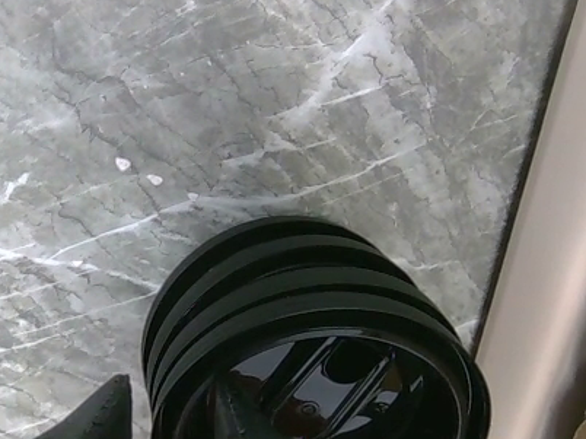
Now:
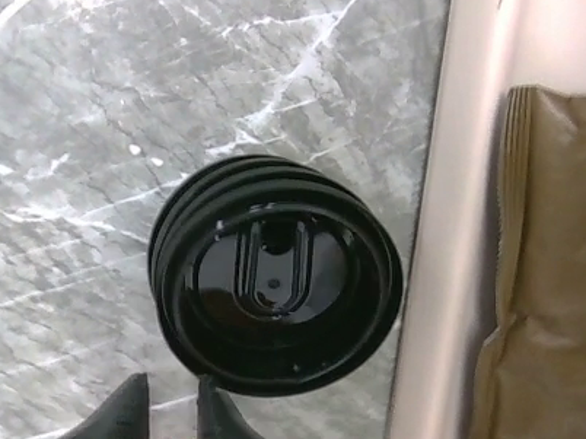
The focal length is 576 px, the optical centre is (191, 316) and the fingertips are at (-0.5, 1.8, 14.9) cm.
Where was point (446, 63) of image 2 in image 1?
[577, 30]
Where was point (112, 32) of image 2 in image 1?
out of view
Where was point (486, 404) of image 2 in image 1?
out of view
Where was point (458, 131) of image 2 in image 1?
out of view
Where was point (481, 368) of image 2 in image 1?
out of view
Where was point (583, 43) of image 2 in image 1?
out of view
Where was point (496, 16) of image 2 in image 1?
out of view
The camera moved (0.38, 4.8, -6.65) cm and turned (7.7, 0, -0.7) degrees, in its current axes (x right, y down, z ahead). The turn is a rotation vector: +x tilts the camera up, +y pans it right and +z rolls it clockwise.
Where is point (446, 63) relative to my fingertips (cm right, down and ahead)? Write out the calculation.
Same point in image 1: (577, 30)
Lens distortion: small
With the camera's turn undone = (577, 30) rotated by (-7.7, 0, 0.7) degrees = (559, 125)
Shift in x = 559 - 446 = 113 px
Pixels from centre = 559 - 191 = 368 px
Depth = (focal length * move right - pixels from centre * move ahead) / shift = (576 * 0.38 - 368 * (-6.65)) / 113 = (218.88 - (-2447.2)) / 113 = 2666.08 / 113 = 23.6 cm
Right of the camera ~ 10.6 cm
Down from the camera ~ -10.5 cm
From the fingertips = (right, down, depth) - fingertips = (10.6, -10.5, 23.6) - (-0.5, 1.8, 14.9) = (11.1, -12.3, 8.7) cm
Is that point where the fingertips would close? no
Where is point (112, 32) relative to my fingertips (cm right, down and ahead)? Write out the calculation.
Same point in image 1: out of view, so can't triangulate
Estimated depth ~ 22.4 cm
Right of the camera = (x - centre x) * depth / focal length = (112 - 191) * 22.4 / 576 = -3.1 cm
Down from the camera = (y - centre y) * depth / focal length = (32 - 316) * 22.4 / 576 = -11.0 cm
From the fingertips = (right, down, depth) - fingertips = (-3.1, -11.0, 22.4) - (-0.5, 1.8, 14.9) = (-2.6, -12.8, 7.5) cm
Is that point where the fingertips would close? no
